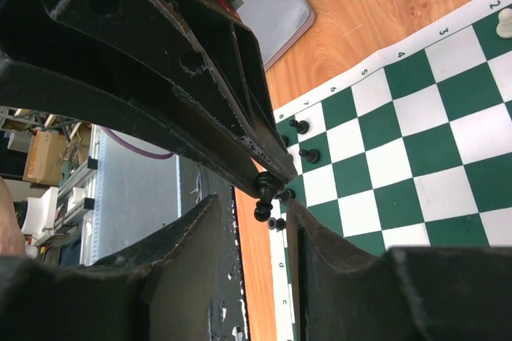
the white pawn near (510, 27) left-right relation to gripper: Right
the board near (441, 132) left/right from fingers: Right 0.15 m
forward gap from the gripper tips along the tool axis to the board: 0.10 m
